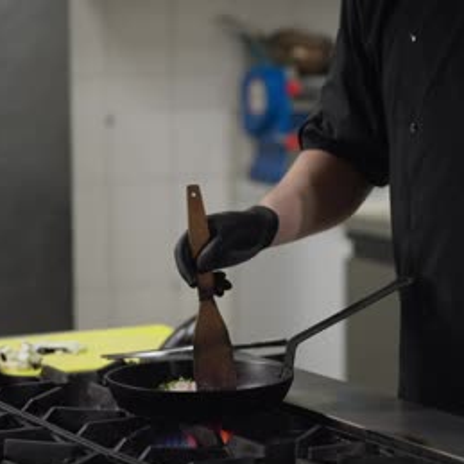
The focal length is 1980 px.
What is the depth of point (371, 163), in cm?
332.8
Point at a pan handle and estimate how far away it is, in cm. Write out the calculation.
Position in the image: (337, 319)
Endpoints: (283, 357), (412, 278)
Size in the image = √((412 − 283)² + (357 − 278)²) = 151 px
Actual size ≈ 21.6 cm
Distance = focal length × actual size / size in the image = 1980 × 21.6 / 151 = 283.2 cm
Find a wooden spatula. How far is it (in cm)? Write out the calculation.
Position in the image: (208, 312)
Endpoints: (192, 185), (217, 389)
Size in the image = √((217 − 192)² + (389 − 185)²) = 206 px
Actual size ≈ 29.4 cm
Distance = focal length × actual size / size in the image = 1980 × 29.4 / 206 = 282.6 cm
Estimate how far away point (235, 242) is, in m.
2.999
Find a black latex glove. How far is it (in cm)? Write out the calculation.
Position in the image: (228, 244)
Endpoints: (180, 273), (276, 214)
Size in the image = √((276 − 180)² + (273 − 214)²) = 113 px
Actual size ≈ 17.2 cm
Distance = focal length × actual size / size in the image = 1980 × 17.2 / 113 = 301.4 cm
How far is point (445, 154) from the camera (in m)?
3.023
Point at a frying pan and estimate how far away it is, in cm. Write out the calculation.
Position in the image: (219, 403)
Endpoints: (122, 407), (409, 282)
Size in the image = √((409 − 122)² + (407 − 282)²) = 313 px
Actual size ≈ 42.8 cm
Distance = focal length × actual size / size in the image = 1980 × 42.8 / 313 = 270.7 cm
